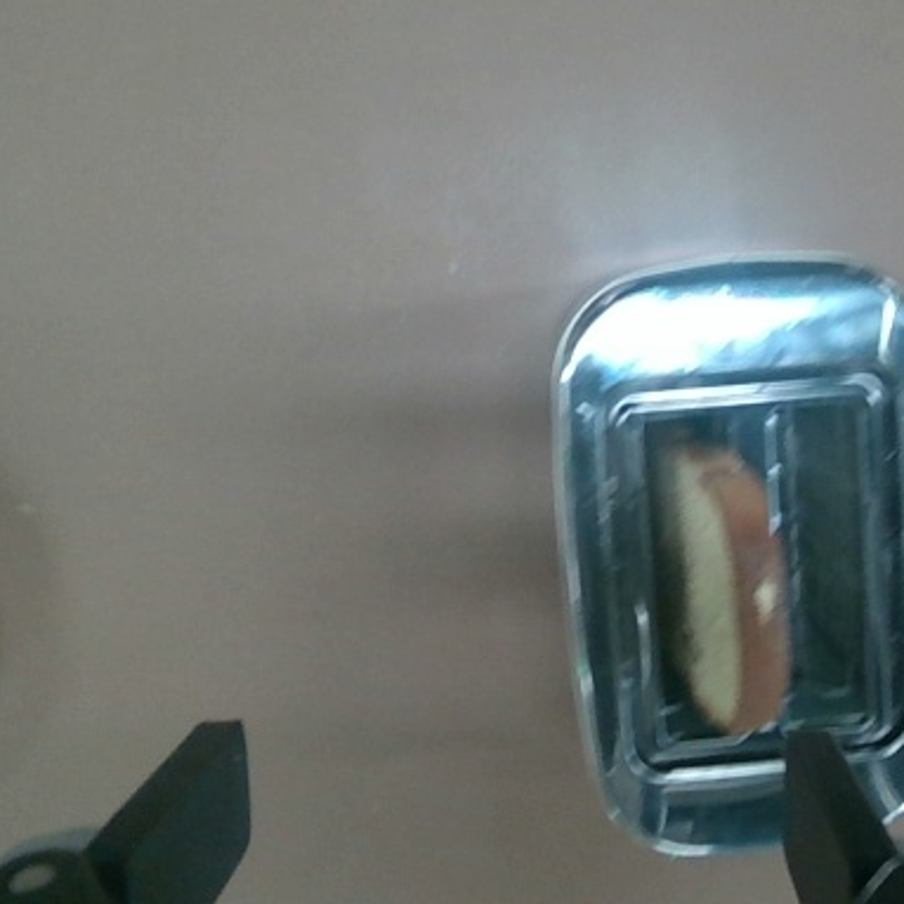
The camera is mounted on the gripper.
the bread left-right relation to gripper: right
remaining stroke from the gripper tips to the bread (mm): 160
